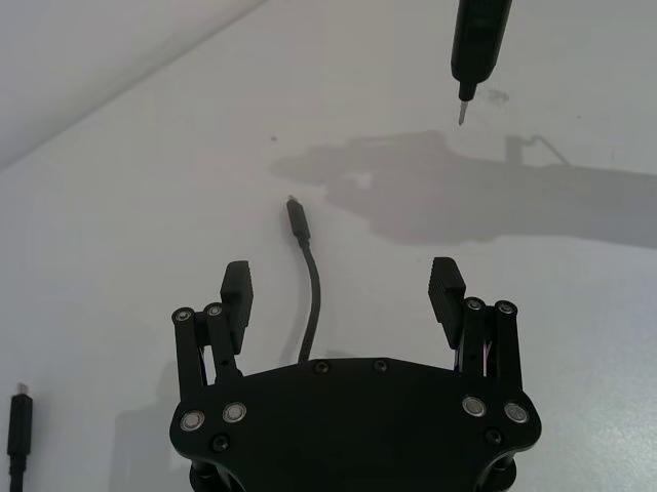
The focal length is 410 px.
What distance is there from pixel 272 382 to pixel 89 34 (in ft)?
1.28

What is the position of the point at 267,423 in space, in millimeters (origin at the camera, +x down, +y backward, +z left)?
(44, -95, 15)

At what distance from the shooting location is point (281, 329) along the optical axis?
212 millimetres

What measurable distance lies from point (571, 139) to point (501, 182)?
71mm

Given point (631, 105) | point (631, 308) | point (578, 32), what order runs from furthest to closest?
point (578, 32) > point (631, 105) > point (631, 308)

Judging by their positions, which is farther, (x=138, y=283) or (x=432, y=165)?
(x=432, y=165)

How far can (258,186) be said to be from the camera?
0.28m

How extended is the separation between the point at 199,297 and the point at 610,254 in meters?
0.23

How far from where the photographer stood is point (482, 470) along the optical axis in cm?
8.6

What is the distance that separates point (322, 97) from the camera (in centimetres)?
34.3

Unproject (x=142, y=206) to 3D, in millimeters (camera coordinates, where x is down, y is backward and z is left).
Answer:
(-23, -273, 127)

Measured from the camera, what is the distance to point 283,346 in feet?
0.67

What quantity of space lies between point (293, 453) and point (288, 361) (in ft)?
0.37

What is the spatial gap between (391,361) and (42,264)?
226 millimetres

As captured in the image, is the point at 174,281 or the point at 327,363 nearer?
the point at 327,363

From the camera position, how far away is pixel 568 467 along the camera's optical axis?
167mm

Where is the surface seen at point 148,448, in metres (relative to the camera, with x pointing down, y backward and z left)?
(0.089, -0.171, 0.077)

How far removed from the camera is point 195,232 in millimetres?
257

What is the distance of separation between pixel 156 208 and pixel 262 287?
10.1 cm

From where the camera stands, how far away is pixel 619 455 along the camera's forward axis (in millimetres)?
170

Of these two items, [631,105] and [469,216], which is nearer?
[469,216]

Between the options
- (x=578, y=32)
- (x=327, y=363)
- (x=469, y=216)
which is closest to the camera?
(x=327, y=363)

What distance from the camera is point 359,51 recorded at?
15.22 inches
